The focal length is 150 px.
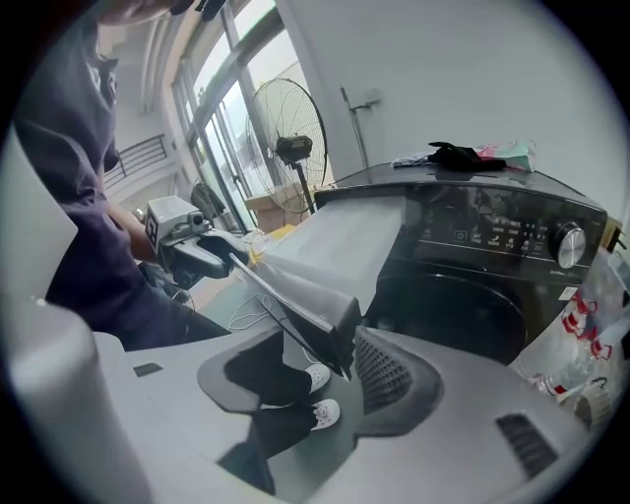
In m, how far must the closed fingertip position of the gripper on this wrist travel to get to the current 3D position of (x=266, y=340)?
0.033

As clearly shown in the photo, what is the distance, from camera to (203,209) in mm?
2541

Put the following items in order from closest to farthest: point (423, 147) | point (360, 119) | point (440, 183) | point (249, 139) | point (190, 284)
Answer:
point (440, 183), point (190, 284), point (423, 147), point (360, 119), point (249, 139)

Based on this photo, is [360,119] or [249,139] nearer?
[360,119]

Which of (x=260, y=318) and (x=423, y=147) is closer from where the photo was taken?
(x=423, y=147)

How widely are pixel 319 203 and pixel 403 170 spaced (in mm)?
224

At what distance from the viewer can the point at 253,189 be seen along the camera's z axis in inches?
86.27

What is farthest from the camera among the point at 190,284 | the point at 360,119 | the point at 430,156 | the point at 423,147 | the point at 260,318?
the point at 260,318

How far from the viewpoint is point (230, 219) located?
306.1cm

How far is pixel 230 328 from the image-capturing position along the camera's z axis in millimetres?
1083

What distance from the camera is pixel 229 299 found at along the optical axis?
1.428m

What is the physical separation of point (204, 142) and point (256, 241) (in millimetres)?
2912

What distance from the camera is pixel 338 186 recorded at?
32.3 cm

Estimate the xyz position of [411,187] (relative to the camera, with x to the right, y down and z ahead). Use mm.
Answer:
(151, -103, 201)

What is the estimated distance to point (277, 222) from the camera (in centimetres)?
142.8

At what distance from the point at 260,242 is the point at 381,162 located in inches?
39.66

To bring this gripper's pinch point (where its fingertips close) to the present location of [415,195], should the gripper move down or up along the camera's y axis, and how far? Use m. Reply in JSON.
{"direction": "up", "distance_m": 0.144}

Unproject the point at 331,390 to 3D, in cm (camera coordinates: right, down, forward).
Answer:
(7.5, 71.0, 59.8)

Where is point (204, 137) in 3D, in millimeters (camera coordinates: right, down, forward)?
(-2228, -2284, 2069)

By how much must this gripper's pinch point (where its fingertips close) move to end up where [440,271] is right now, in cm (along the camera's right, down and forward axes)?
(22.3, -2.0, 10.8)

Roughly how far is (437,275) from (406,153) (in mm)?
883

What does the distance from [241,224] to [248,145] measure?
1.662 m

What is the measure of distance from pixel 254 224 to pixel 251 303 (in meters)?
1.916

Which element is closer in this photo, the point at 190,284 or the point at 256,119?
the point at 190,284

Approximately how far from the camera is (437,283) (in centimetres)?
21.5

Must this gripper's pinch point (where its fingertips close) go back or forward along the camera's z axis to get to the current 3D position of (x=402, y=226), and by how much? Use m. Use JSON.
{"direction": "forward", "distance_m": 0.137}

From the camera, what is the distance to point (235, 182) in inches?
88.33
